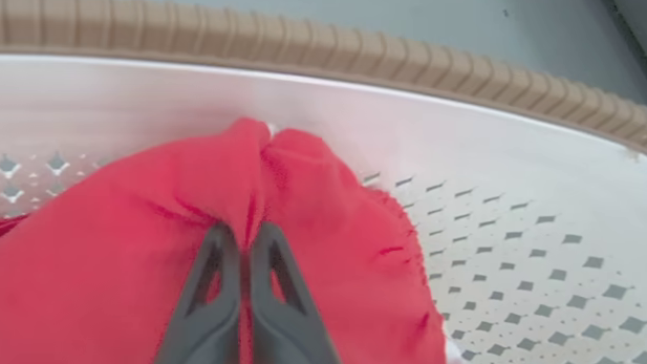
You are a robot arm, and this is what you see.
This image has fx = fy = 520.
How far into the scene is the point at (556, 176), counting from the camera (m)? Roughly 0.175 m.
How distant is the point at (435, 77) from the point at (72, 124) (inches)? Roughly 3.6 in.
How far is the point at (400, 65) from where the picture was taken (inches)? Roughly 5.1 in.
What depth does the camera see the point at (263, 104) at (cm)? Roughly 12.8 cm.
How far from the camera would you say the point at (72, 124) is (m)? Roughly 0.118 m.
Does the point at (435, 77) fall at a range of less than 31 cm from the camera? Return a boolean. True
